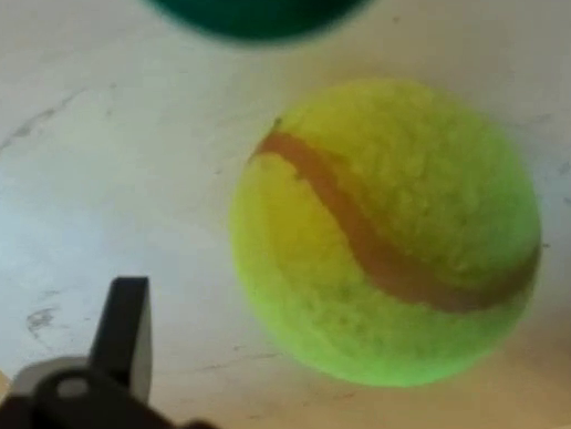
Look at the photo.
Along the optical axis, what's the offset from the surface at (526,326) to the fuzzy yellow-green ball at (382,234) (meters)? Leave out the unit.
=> -0.086
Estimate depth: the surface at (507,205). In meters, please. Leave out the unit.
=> 0.149
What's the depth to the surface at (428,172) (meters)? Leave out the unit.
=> 0.143
